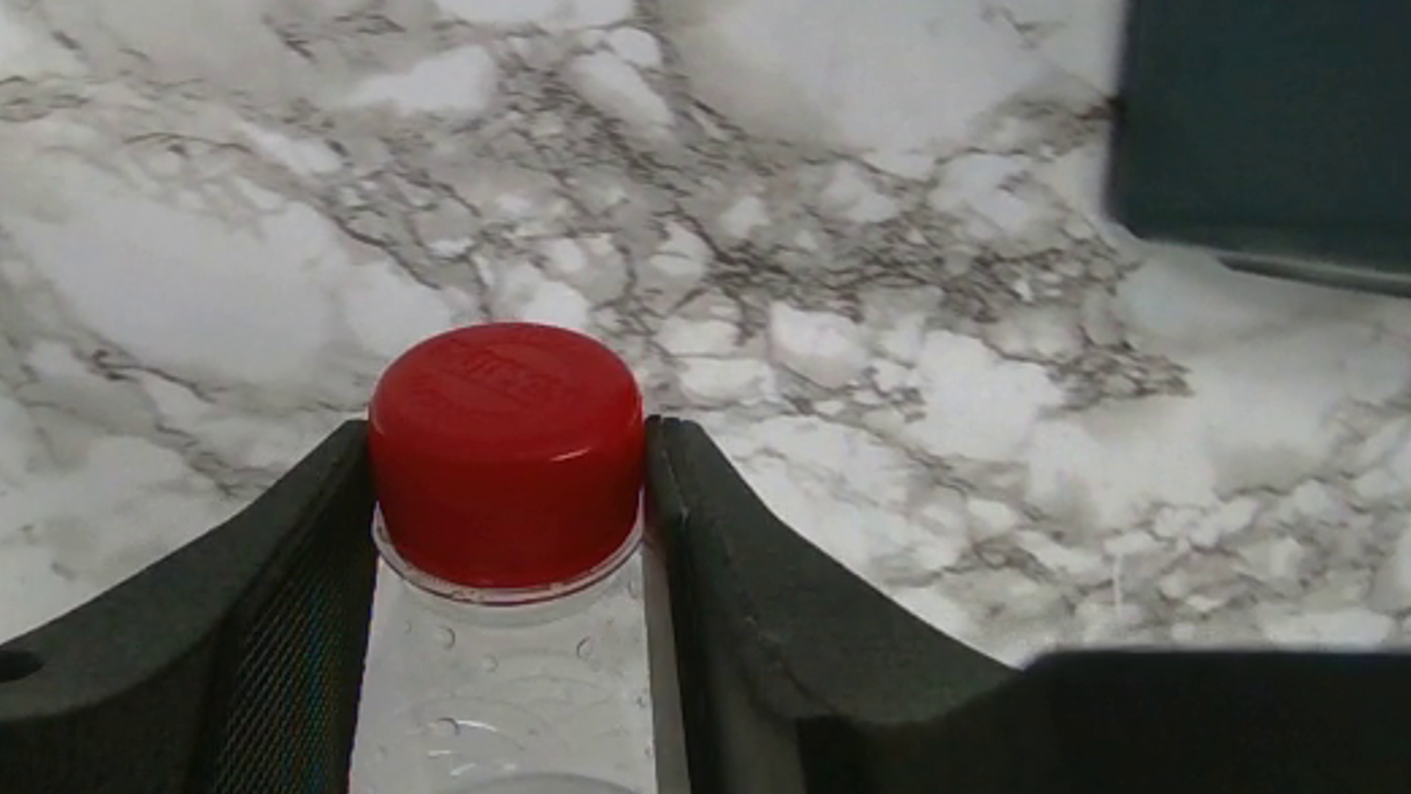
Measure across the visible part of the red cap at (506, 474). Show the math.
Real size ≈ 3.2 cm
Endpoints: (506, 323), (506, 589)
Size in the image = 589 − 323 = 266 px
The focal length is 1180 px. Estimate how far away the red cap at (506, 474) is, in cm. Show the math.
Distance = focal length × real size ÷ size in the image = 1180 × 3.2 ÷ 266 = 14.2 cm
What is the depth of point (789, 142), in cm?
36.0
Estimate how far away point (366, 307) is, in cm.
31.6
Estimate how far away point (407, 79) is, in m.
0.315
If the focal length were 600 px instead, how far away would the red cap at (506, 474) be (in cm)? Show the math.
Distance = focal length × real size ÷ size in the image = 600 × 3.2 ÷ 266 = 7.2 cm
